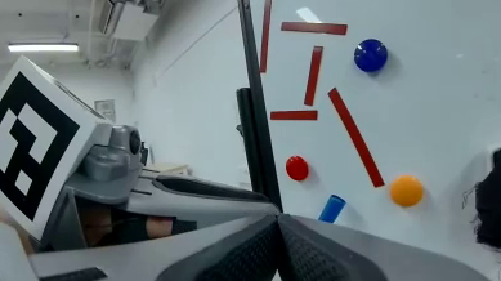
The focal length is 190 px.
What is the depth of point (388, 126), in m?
0.161
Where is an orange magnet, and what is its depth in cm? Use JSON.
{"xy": [406, 191], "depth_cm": 14.7}
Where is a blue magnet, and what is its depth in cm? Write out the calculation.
Location: (371, 53)
Edges: (354, 55), (387, 55)
Span in pixels = 387 - 354 = 33 px
Actual span ≈ 2.8 cm
Depth = focal length · actual span / span in pixels = 190 · 2.8 / 33 = 16.1 cm
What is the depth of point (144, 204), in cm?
8.1
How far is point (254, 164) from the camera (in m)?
0.255
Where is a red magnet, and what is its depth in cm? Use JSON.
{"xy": [296, 165], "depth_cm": 21.6}
